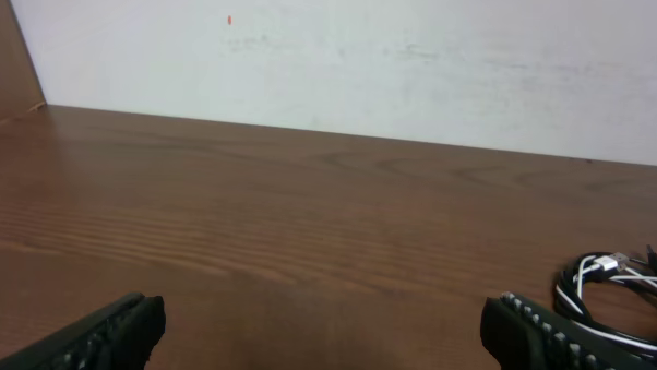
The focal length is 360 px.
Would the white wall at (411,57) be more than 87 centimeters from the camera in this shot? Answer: no
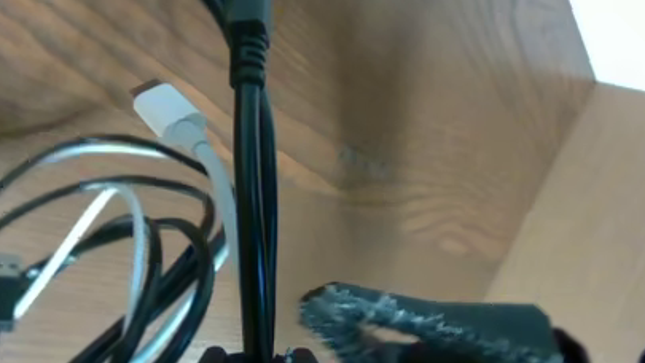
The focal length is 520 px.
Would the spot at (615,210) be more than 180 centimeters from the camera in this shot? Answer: no
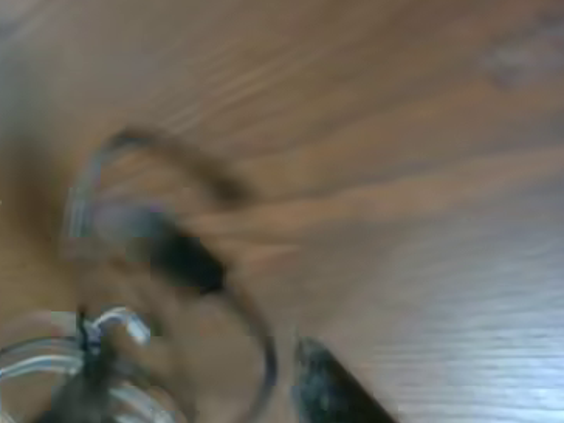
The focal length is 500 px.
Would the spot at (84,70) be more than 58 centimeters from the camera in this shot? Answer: no
